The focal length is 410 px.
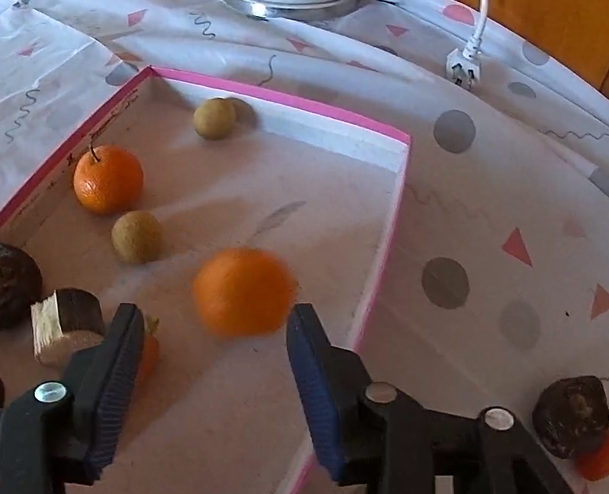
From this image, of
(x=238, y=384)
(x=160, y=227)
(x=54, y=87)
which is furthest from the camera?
(x=54, y=87)

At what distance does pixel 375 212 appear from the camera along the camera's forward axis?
0.24 m

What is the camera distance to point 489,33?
1.161 feet

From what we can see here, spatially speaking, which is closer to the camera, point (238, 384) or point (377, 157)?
point (238, 384)

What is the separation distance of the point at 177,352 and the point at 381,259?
0.338ft

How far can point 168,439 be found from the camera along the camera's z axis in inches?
6.25

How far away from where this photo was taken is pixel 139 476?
14.7 cm

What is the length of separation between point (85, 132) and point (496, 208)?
27.0cm

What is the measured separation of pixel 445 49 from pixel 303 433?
1.172ft

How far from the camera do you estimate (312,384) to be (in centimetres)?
9.0

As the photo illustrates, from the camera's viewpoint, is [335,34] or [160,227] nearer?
[160,227]

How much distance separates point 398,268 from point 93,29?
14.66 inches

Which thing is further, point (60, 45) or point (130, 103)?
point (60, 45)

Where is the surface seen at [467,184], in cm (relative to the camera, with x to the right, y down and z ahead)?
(11.2, -3.9, 26.2)

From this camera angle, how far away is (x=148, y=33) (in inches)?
13.10

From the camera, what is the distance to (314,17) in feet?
1.22

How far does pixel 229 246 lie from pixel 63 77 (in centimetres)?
23.5

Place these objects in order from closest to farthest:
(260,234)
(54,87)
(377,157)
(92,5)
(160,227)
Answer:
1. (160,227)
2. (260,234)
3. (377,157)
4. (54,87)
5. (92,5)

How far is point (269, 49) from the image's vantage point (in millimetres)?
302

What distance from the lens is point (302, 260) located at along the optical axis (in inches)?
8.46

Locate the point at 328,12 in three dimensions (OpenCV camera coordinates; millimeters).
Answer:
(34, -234, 371)

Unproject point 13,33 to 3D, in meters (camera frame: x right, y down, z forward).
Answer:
(-0.326, -0.246, 0.340)

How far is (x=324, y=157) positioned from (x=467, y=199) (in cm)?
9.8
